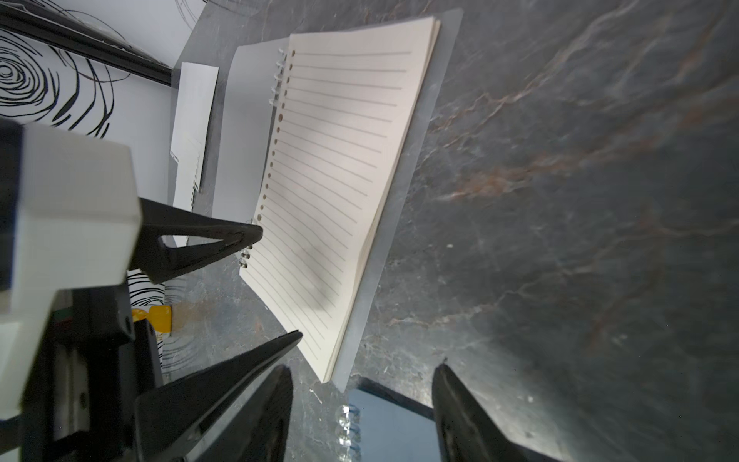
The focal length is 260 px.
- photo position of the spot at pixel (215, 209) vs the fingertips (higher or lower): higher
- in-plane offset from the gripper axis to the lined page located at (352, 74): 0.8 centimeters left, 9.7 centimeters up
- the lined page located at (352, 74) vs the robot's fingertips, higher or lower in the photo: higher
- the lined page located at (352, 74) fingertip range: 16.3 centimeters
